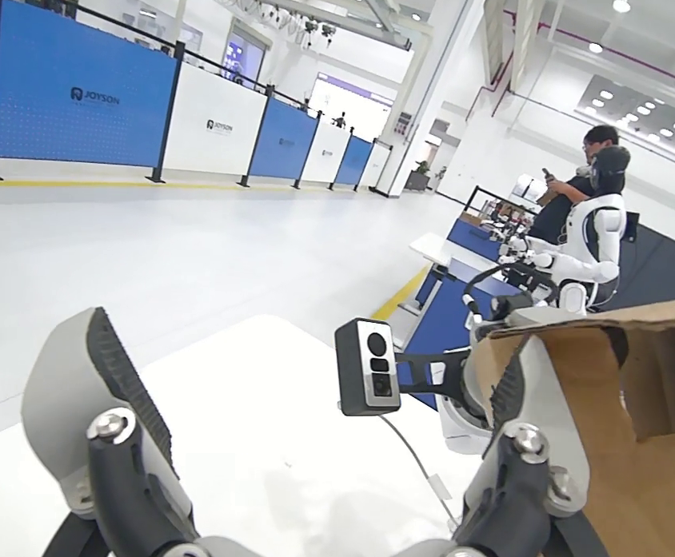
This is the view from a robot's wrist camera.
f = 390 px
which one is more distant the point at 57,178 or the point at 79,236
=> The point at 57,178.
Estimate how far from the lens the point at 234,291 is.
=> Estimated at 2.30 metres.
For this photo, is the point at 570,142 or the point at 661,6 closer to the camera?
=> The point at 661,6, I think.
the depth at the point at 408,259?
=> The depth is 4.48 metres.
Find the distance between the point at 397,272 and the camera.
=> It's about 3.92 metres away.
